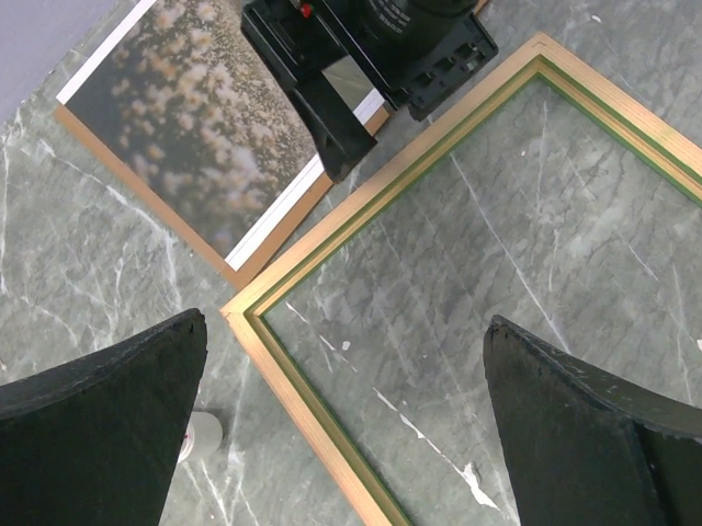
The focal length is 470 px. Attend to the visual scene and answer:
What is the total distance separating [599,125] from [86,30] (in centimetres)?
52.3

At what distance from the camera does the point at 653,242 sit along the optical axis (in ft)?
1.06

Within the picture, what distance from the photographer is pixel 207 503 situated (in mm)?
362

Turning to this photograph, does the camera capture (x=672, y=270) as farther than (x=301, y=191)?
No

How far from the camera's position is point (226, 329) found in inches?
15.46

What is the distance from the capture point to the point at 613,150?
0.35 m

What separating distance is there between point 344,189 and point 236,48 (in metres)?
0.18

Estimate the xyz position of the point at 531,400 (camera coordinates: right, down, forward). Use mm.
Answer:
(41, 31, 106)

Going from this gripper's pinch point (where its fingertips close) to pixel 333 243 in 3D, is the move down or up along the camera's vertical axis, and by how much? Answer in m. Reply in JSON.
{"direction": "up", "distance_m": 0.034}

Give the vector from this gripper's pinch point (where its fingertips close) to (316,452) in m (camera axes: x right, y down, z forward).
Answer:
(-0.022, 0.114, 0.181)

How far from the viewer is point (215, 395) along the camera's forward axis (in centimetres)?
38.2

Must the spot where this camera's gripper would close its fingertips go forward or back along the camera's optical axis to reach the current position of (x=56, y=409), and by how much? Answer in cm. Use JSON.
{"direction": "back", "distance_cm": 7.1}

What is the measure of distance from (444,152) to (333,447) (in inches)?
9.33

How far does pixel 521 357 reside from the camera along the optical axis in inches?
4.45

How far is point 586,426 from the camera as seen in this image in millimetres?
79

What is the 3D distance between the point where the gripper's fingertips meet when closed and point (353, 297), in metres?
0.22

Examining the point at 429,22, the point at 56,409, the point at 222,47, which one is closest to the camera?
the point at 56,409

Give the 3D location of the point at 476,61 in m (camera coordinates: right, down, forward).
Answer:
(0.080, -0.128, 0.298)

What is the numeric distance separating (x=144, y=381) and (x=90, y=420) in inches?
0.82

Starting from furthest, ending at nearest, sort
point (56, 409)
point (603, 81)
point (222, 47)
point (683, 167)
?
1. point (222, 47)
2. point (603, 81)
3. point (683, 167)
4. point (56, 409)

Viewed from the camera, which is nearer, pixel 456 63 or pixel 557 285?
pixel 456 63

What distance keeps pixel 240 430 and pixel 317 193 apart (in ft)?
0.65

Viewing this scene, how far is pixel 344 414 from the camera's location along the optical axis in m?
0.35

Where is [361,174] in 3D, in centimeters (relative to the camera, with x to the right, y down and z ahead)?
(0.9, -7.3, 39.4)

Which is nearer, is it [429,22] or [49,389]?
[49,389]

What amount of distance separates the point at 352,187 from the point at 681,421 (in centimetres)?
33.9

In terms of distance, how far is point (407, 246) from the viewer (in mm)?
370
